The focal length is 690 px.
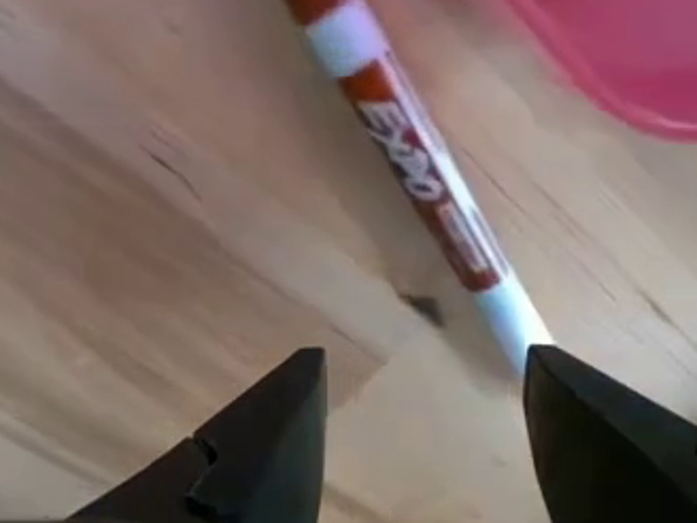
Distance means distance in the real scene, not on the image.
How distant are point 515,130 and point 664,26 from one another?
0.03m

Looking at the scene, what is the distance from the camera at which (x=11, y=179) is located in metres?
0.12

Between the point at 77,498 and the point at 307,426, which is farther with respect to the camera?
the point at 77,498

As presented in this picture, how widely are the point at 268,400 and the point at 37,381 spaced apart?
79mm

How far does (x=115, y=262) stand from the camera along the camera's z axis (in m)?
0.13

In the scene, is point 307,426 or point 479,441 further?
point 479,441

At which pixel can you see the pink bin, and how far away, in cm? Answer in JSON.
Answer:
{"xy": [674, 1], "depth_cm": 12.3}

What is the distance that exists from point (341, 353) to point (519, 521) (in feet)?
0.22

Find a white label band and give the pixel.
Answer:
(347, 37)

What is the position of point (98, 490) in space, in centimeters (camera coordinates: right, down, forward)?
(-5.5, 5.1, 15.4)

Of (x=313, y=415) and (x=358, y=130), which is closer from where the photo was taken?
(x=313, y=415)

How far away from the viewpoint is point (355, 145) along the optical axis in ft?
0.42

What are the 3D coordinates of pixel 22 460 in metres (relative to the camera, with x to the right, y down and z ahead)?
(-0.070, 0.043, 0.149)

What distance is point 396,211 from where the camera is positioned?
13.5 centimetres

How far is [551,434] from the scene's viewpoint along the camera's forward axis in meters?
0.09

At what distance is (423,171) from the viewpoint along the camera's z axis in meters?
0.13

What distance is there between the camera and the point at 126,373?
0.470 feet

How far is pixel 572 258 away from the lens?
0.14m

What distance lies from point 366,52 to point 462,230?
3.9 cm
